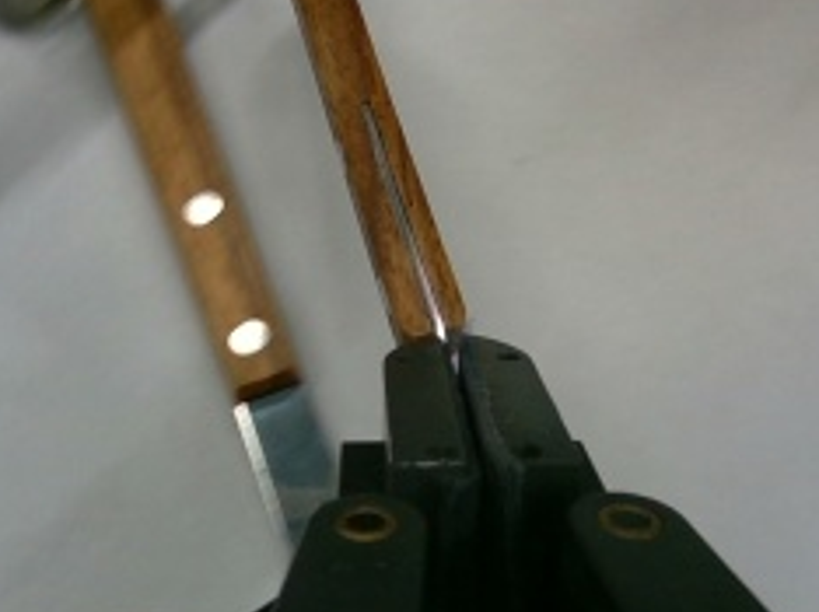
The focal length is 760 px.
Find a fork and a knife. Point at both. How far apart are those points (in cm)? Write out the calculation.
Fork: at (362, 138), depth ≈ 10.7 cm
Knife: at (194, 222), depth ≈ 14.1 cm
Difference in the image plane ≈ 3.3 cm
Depth difference = 14.1 − 10.7 = 3.4 cm
Total distance = √(difference in the image plane² + depth difference²) = √(3.3² + 3.4²) = 4.7 cm
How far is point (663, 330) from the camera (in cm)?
15.4
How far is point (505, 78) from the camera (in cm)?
16.9
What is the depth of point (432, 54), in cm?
16.9
